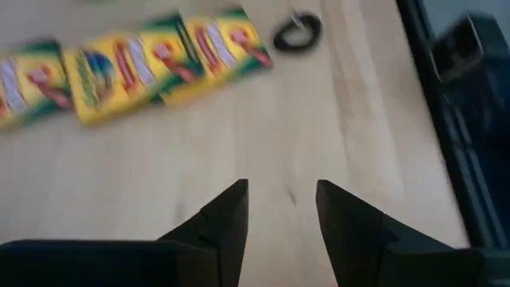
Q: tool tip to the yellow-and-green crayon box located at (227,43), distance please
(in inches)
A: Estimated at 7.1 in.
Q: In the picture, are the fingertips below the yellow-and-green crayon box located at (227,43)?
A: Yes.
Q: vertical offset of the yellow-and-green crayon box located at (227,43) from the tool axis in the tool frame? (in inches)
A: The gripper should go 2.5 in up.
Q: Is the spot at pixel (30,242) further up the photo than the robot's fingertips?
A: No.
